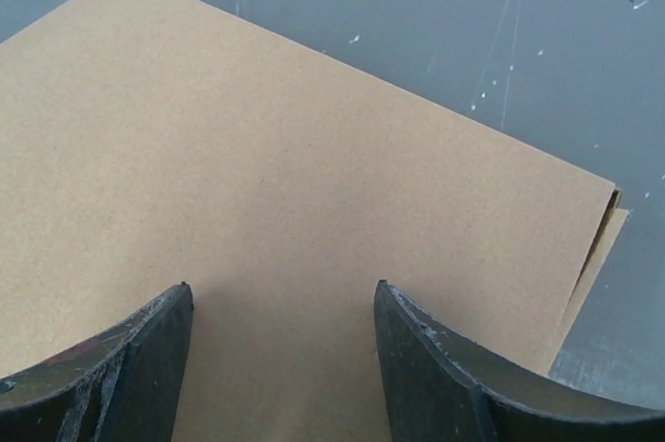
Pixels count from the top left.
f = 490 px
the cardboard at (148, 142) side relative to gripper (left/right): Left
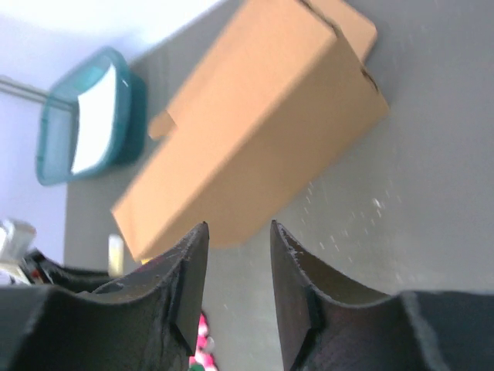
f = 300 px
the cardboard at (282, 96) side relative to gripper (left/right): Right
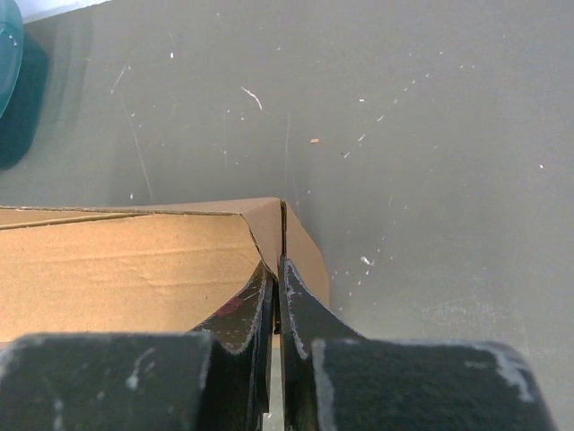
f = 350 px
the cardboard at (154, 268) side relative to gripper (left/right): Left
